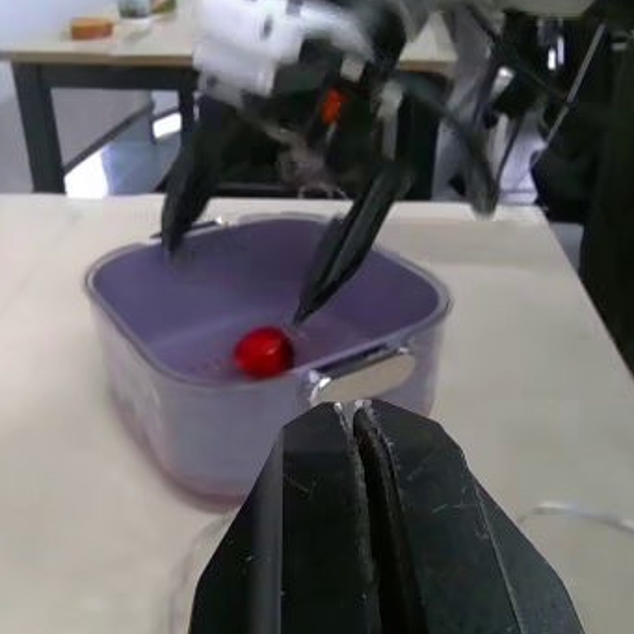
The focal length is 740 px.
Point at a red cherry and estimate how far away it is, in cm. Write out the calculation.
Location: (266, 350)
Endpoints: (235, 353), (292, 353)
Size in pixels = 292 - 235 = 57 px
Real size ≈ 3.0 cm
Depth = focal length × real size / size in pixels = 740 × 3.0 / 57 = 38.9 cm
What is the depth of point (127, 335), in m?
0.312
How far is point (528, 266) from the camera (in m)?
0.555
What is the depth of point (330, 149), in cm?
31.1
